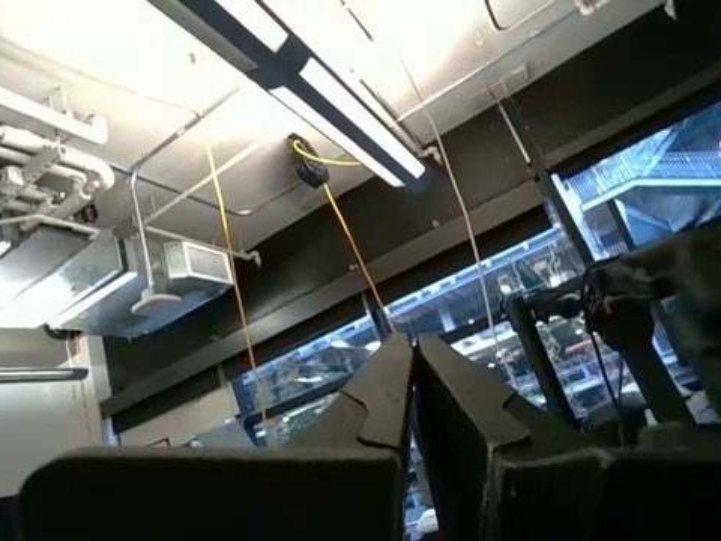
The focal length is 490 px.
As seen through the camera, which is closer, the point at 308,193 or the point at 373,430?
the point at 373,430

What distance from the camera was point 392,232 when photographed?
125.24 inches

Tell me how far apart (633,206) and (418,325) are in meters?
1.47

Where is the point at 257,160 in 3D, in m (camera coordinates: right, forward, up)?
(-0.612, 2.890, 0.654)

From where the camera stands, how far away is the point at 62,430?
3761 mm

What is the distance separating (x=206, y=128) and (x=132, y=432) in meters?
2.72

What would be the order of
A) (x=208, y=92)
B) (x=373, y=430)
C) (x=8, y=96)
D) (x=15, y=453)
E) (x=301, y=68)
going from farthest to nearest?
1. (x=15, y=453)
2. (x=208, y=92)
3. (x=8, y=96)
4. (x=301, y=68)
5. (x=373, y=430)

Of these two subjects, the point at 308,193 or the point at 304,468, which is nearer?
the point at 304,468

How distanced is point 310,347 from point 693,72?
2826 millimetres

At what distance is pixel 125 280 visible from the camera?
124.64 inches

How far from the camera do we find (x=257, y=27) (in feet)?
4.38

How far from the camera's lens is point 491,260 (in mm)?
3075

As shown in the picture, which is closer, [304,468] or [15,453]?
[304,468]

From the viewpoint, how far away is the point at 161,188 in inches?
113.60

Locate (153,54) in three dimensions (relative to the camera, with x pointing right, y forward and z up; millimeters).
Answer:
(-893, 2093, 930)

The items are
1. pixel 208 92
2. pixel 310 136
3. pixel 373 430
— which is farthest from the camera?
pixel 310 136

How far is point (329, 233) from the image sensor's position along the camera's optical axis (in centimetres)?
340.2

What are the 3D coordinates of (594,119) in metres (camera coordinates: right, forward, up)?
(1.315, 2.738, 0.850)

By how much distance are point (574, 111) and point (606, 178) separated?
1.434ft

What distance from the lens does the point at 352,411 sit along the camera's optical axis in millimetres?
70

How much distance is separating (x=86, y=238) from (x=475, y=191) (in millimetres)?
2299

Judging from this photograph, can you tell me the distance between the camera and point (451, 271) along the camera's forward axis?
3.17 m

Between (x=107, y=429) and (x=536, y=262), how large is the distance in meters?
3.63
